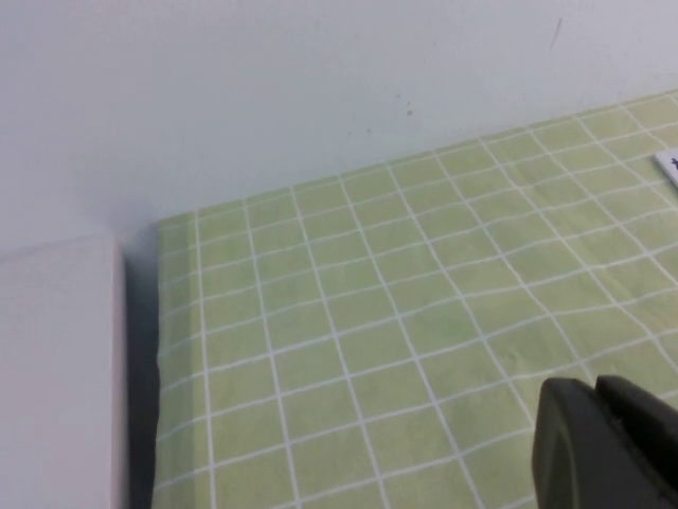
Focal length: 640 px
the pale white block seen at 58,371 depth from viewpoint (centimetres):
51
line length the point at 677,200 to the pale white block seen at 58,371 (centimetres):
52
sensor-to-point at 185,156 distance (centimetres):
62
